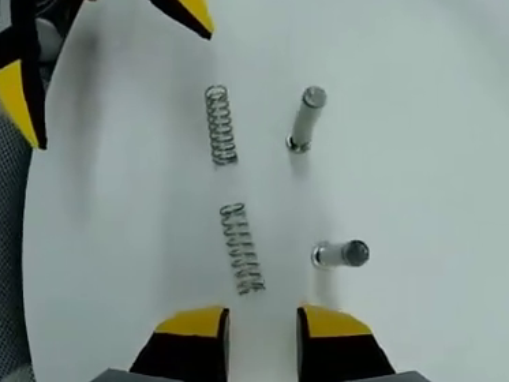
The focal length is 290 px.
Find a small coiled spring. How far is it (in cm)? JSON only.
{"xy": [234, 216], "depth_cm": 17.3}
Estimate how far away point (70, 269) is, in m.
0.164
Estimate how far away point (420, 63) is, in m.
0.210
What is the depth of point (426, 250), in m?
0.165
